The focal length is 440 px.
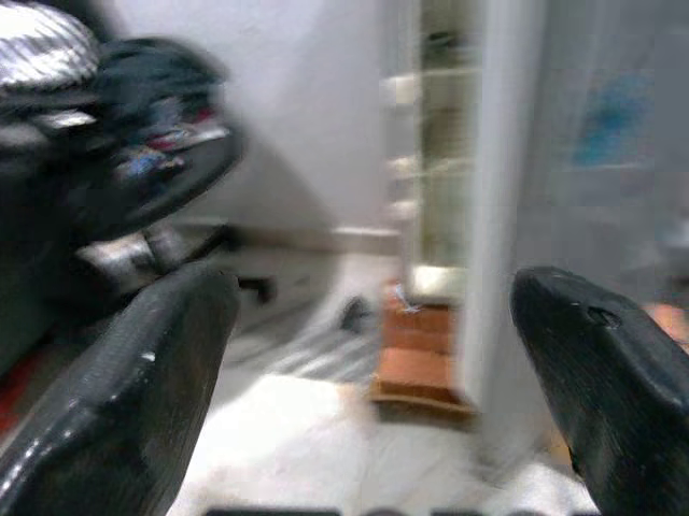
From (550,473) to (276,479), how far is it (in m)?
0.524

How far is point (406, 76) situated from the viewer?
639 mm

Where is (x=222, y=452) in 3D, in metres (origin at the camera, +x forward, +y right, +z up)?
(0.905, -0.257, -0.396)

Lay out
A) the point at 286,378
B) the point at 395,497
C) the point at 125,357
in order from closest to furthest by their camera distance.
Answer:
the point at 125,357 < the point at 395,497 < the point at 286,378

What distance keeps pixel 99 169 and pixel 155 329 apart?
2.895 feet

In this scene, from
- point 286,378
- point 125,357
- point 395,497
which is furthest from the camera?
point 286,378

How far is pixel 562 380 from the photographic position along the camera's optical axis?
0.259 feet

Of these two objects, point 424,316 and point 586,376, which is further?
point 424,316

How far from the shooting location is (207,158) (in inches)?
37.46

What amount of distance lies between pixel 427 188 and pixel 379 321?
44.4 cm

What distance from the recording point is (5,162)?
75.3cm

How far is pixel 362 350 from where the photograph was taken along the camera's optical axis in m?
1.073

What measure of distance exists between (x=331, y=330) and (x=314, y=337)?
4.5cm

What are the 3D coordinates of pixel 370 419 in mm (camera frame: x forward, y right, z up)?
(930, 53, -338)

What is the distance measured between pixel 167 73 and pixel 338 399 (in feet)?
2.662

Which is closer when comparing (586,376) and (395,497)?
(586,376)

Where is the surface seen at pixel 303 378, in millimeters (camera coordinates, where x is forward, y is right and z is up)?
(1026, -101, -277)

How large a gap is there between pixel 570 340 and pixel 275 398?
3.224ft

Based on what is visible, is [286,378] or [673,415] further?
[286,378]

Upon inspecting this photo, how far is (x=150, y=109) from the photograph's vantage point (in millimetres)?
913

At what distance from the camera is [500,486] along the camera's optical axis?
2.650 feet

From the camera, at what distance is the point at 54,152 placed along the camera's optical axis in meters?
0.776

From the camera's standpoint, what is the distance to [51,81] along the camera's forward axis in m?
0.830
